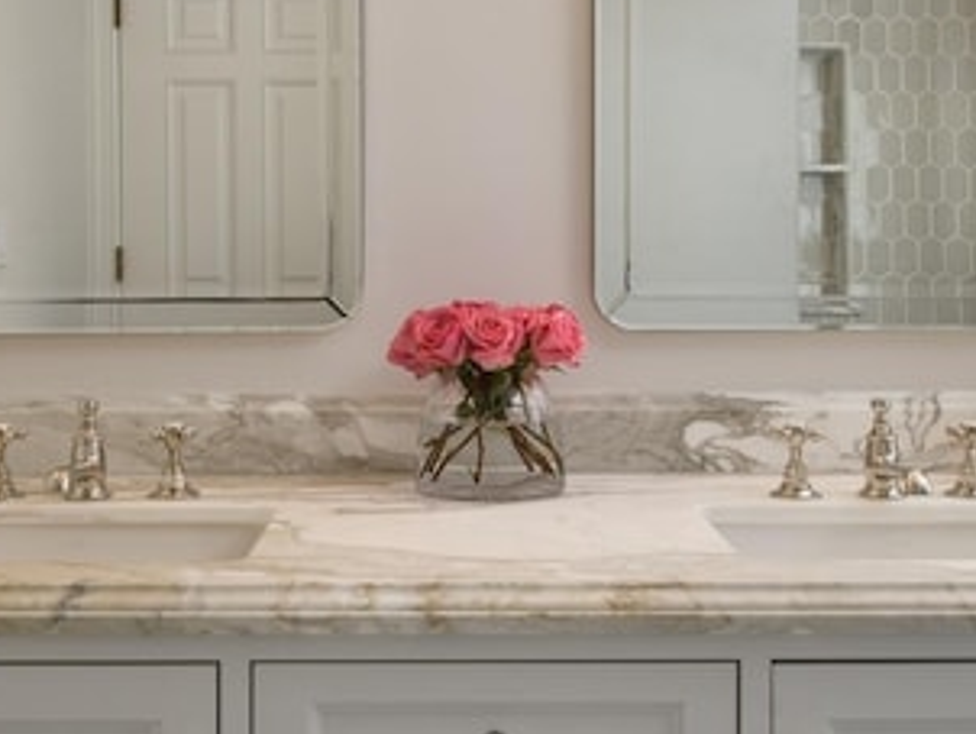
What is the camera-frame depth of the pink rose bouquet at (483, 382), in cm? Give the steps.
Edges: (485, 300), (485, 498)
Actual size across the view ~ 22.8 cm
Apparent size = 498 - 300 = 198 px
Focal length ~ 1430 px
Depth = focal length * actual size / apparent size = 1430 * 22.8 / 198 = 164.7 cm
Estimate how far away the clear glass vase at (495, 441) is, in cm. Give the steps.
Edges: (417, 471), (567, 470)
Actual size across the view ~ 17.3 cm
Apparent size = sqrt((567 - 417)**2 + (471 - 470)**2) = 150 px
Depth = focal length * actual size / apparent size = 1430 * 17.3 / 150 = 164.9 cm
